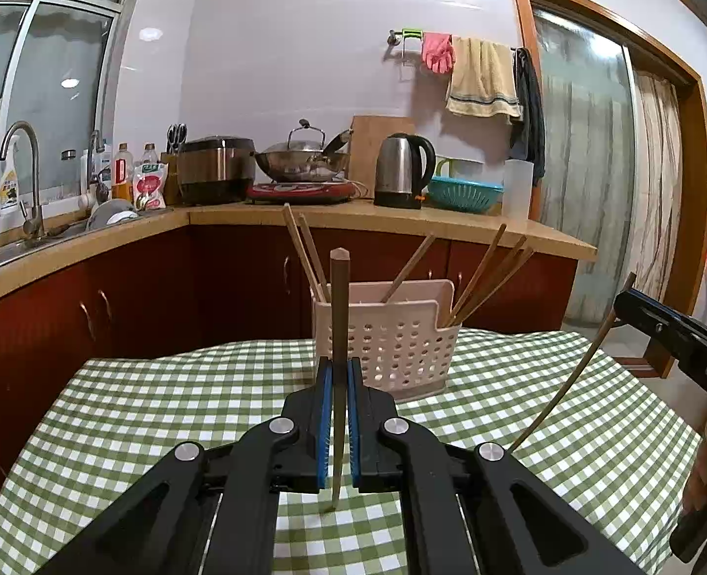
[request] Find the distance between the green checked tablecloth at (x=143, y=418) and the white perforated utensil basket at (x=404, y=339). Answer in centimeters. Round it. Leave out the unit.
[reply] 35
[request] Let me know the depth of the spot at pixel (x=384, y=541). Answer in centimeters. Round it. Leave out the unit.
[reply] 19
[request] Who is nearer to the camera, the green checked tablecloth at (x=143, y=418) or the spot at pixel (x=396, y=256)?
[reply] green checked tablecloth at (x=143, y=418)
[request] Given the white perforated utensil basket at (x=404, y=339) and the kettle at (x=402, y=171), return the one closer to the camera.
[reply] white perforated utensil basket
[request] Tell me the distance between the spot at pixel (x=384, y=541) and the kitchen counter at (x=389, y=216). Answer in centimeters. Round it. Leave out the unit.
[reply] 64
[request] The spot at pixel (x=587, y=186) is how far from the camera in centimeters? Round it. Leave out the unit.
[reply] 123
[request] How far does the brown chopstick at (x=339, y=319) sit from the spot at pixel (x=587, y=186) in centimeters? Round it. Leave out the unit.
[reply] 182
